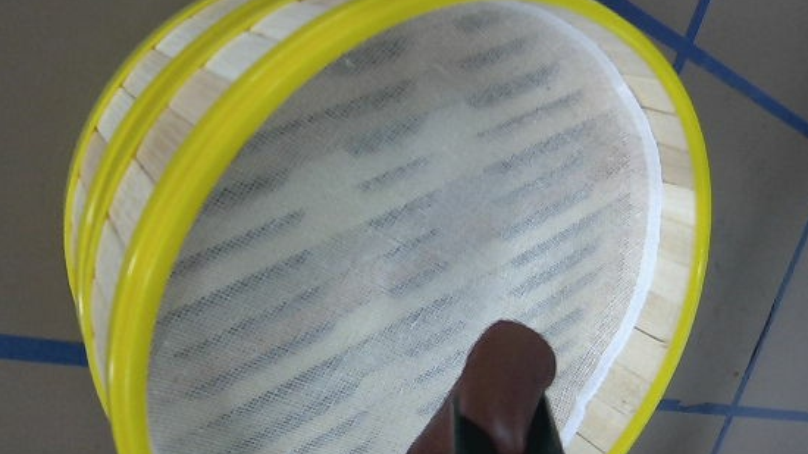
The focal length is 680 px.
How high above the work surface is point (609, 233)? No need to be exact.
9 cm
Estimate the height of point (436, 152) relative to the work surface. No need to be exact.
8 cm
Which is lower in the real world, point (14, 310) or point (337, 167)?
point (14, 310)
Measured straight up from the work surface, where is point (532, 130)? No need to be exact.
8 cm
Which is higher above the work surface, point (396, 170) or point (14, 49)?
point (396, 170)
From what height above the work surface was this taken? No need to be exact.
28 cm
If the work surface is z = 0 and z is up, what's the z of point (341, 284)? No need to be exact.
8 cm
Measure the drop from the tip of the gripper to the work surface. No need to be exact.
17 cm
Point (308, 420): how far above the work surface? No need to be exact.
9 cm
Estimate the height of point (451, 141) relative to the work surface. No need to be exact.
8 cm
